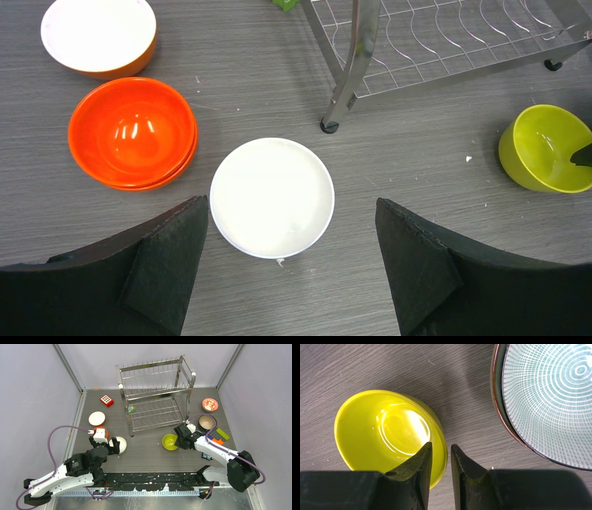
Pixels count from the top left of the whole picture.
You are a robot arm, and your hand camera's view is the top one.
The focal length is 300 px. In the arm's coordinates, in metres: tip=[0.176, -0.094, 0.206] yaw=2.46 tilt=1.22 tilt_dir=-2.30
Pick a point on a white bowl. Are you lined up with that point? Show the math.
White bowl: pixel (271, 197)
Spot straight below the gripper: (274, 240)
Error right in the picture ≈ -0.003 m
Error up in the picture ≈ 0.040 m
Picture right, in the arm's axes = (cos(yaw), sin(yaw)) = (cos(2.46), sin(2.46)) = (-0.777, 0.630)
Picture up, in the arm's axes = (-sin(yaw), cos(yaw)) = (-0.630, -0.777)
Move = error right × picture right + error up × picture up = -0.003 × (-0.777, 0.630) + 0.040 × (-0.630, -0.777) = (-0.023, -0.033) m
New position = tip + move = (0.176, -0.094) + (-0.023, -0.033) = (0.153, -0.127) m
Length of the move = √((-0.023)² + (-0.033)²) = 0.040 m
Lined up (within 0.02 m)? 0.040 ≥ 0.02, so no
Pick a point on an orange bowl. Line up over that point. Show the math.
Orange bowl: pixel (133, 133)
Spot straight below the gripper: (274, 240)
Error right in the picture ≈ -0.147 m
Error up in the picture ≈ 0.106 m
Picture right, in the arm's axes = (cos(yaw), sin(yaw)) = (cos(2.46), sin(2.46)) = (-0.777, 0.630)
Picture up, in the arm's axes = (-sin(yaw), cos(yaw)) = (-0.630, -0.777)
Move = error right × picture right + error up × picture up = -0.147 × (-0.777, 0.630) + 0.106 × (-0.630, -0.777) = (0.047, -0.175) m
New position = tip + move = (0.176, -0.094) + (0.047, -0.175) = (0.223, -0.269) m
Length of the move = √(0.047² + (-0.175)²) = 0.181 m
Lined up to begin with (within 0.02 m)? 0.181 ≥ 0.02, so no
